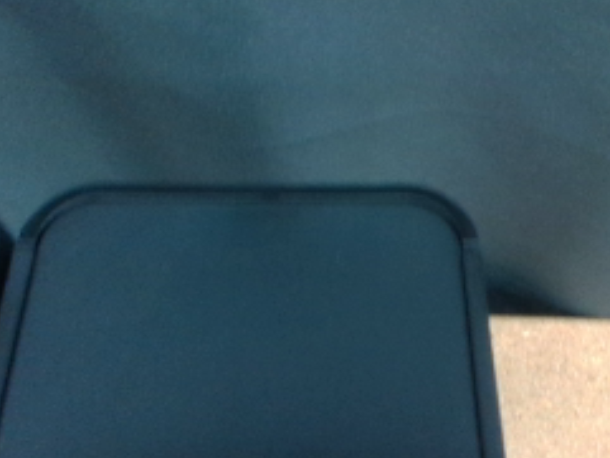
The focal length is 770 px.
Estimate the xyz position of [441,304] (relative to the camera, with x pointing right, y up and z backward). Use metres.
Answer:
(0.034, -0.019, -0.191)

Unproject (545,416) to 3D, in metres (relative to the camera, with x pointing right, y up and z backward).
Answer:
(0.150, -0.117, -0.480)

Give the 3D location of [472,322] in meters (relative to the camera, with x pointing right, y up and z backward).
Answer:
(0.041, -0.023, -0.189)

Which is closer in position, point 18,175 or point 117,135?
point 117,135

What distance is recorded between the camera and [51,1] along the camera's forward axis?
0.286 metres

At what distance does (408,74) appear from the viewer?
0.322 metres

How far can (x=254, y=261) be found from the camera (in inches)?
7.80

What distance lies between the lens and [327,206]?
8.10 inches

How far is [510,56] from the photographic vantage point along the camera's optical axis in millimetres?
306

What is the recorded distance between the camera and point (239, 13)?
282mm

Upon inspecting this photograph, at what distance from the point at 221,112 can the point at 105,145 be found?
70mm

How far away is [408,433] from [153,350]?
63 mm

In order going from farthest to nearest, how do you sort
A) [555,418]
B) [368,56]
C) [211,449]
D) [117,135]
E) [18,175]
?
1. [555,418]
2. [18,175]
3. [117,135]
4. [368,56]
5. [211,449]

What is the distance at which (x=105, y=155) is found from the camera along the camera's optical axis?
38.4cm

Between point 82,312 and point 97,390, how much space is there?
0.067 feet

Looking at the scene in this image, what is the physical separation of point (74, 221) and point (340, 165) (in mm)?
198

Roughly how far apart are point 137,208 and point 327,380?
6.8 cm

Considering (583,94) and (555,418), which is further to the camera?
(555,418)

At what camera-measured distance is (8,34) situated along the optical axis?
309 millimetres

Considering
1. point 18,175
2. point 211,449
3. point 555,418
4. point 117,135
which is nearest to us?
point 211,449

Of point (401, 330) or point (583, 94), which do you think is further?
point (583, 94)

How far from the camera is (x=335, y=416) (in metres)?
0.178

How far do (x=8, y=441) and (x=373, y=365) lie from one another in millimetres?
83
